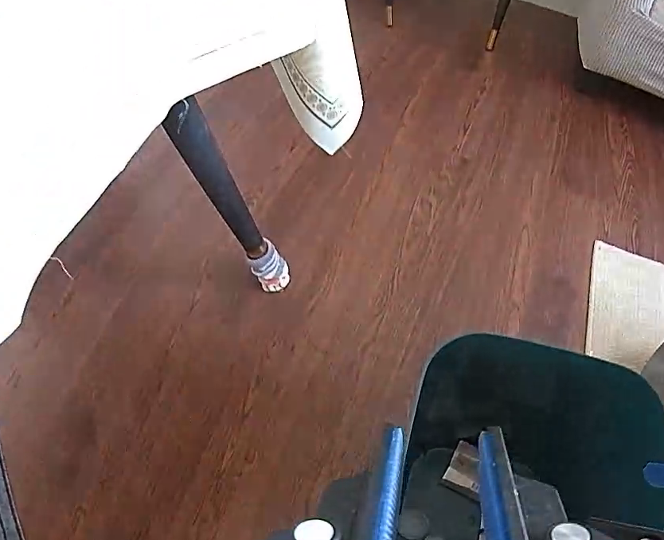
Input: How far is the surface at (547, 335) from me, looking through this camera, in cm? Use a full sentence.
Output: The camera sees the surface at (547, 335) at a depth of 69.2 centimeters.
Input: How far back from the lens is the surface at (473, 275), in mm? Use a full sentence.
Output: The camera sees the surface at (473, 275) at a depth of 763 millimeters.
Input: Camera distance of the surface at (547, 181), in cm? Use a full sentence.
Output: The camera sees the surface at (547, 181) at a depth of 89.1 centimeters.
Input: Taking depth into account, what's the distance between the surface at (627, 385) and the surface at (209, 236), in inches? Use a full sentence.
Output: The vector from the surface at (627, 385) to the surface at (209, 236) has a length of 27.0 inches.
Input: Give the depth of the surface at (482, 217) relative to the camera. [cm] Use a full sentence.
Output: From the viewpoint of this photo, the surface at (482, 217) is 83.7 centimeters away.
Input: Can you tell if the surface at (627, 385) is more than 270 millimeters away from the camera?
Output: Yes
